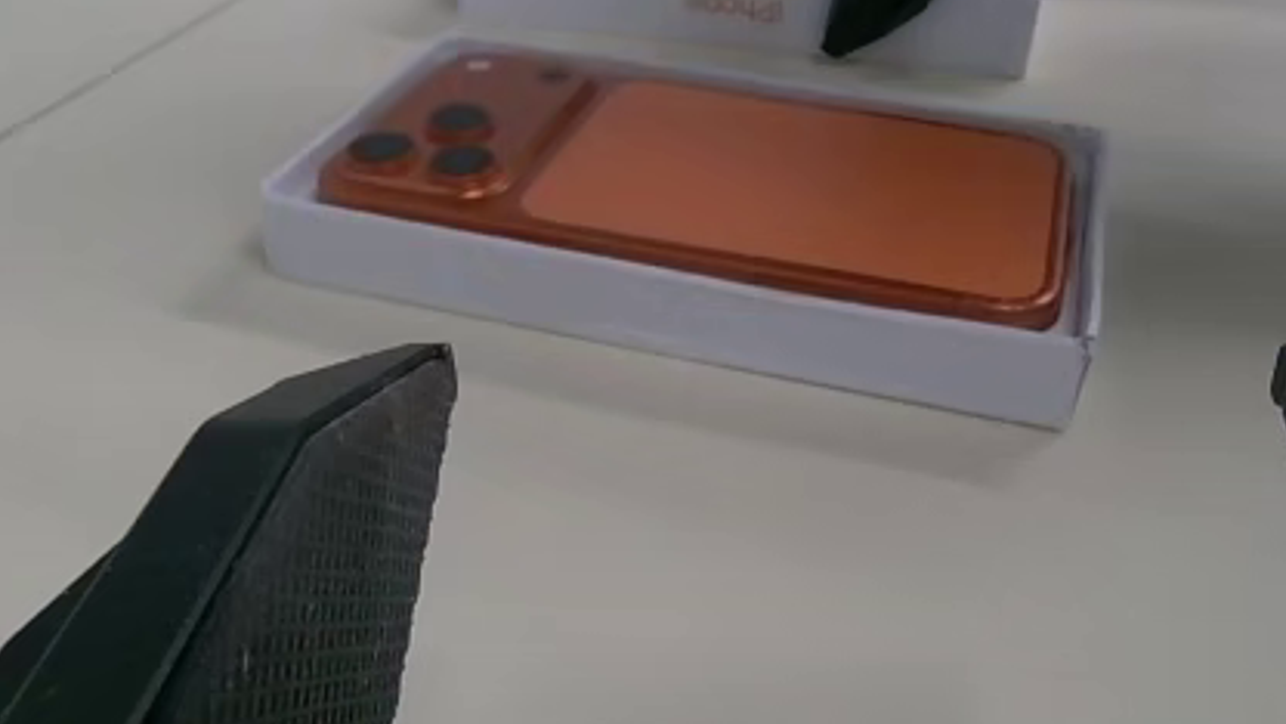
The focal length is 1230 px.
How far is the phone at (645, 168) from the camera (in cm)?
26.4
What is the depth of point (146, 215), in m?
0.28
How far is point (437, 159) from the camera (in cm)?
25.6
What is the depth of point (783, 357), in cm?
23.8
